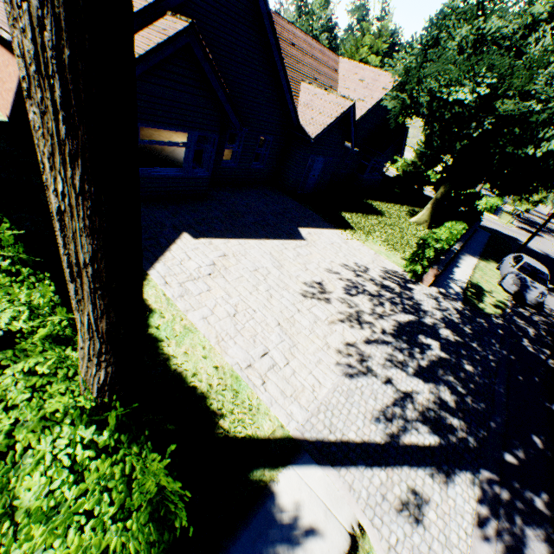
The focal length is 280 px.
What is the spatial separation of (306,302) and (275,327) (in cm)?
168

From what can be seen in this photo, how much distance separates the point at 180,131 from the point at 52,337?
336 inches

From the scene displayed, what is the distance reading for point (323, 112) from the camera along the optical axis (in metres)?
14.6

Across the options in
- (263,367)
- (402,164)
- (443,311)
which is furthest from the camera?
(402,164)

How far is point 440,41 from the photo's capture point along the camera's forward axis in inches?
597

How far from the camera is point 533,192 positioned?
16875 millimetres

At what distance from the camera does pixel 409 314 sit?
9.79m

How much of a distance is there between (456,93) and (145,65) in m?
13.4

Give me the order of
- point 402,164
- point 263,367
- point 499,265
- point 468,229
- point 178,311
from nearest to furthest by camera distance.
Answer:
1. point 263,367
2. point 178,311
3. point 499,265
4. point 468,229
5. point 402,164

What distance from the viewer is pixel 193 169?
38.4ft

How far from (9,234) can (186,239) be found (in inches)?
203

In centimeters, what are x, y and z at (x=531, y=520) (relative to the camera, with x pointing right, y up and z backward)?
(479, -459, -522)

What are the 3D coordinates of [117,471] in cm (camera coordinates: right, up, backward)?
(-129, -157, -224)

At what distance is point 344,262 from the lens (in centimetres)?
1141

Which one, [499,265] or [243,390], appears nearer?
[243,390]

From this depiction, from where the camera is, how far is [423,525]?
4.53 meters

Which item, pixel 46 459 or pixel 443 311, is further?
pixel 443 311

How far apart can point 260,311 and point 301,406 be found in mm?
2659

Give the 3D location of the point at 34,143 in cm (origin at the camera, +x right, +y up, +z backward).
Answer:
(-885, 487, -1009)

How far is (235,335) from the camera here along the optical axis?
6457 millimetres

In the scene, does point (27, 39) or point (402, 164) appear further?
point (402, 164)

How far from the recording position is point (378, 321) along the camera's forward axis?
29.0 ft

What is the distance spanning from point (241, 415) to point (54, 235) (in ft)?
21.4
